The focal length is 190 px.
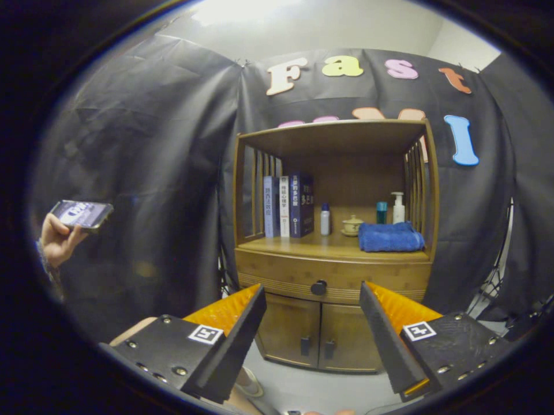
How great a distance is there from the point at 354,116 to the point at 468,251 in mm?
889

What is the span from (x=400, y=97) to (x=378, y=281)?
894 millimetres

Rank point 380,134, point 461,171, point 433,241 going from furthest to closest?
point 461,171, point 380,134, point 433,241

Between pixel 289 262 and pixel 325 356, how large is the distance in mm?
410

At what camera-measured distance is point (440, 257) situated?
21.74 inches

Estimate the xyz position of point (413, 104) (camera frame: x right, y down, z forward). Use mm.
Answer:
(585, -571, 569)

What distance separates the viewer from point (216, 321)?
0.08 m

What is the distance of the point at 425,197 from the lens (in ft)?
1.29

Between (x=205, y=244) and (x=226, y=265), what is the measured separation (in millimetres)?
190

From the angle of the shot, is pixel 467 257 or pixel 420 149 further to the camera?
pixel 467 257

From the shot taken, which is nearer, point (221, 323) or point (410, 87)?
point (221, 323)

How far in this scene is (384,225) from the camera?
0.51 meters

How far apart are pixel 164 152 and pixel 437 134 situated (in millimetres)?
1149

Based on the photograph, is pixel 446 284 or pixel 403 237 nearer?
pixel 403 237

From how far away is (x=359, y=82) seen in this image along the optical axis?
668 millimetres

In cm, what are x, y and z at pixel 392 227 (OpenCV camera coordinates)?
(33.7, 6.8, 48.2)

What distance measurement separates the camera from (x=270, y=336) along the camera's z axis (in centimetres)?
50.7

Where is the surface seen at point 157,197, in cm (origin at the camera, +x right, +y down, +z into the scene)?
(-46.9, -4.9, 62.4)

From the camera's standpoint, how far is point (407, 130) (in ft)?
1.26

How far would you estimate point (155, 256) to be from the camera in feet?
1.96

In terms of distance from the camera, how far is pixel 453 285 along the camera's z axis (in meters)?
0.51

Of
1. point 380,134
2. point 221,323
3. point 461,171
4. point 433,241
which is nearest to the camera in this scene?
point 221,323

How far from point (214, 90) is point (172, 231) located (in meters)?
0.84
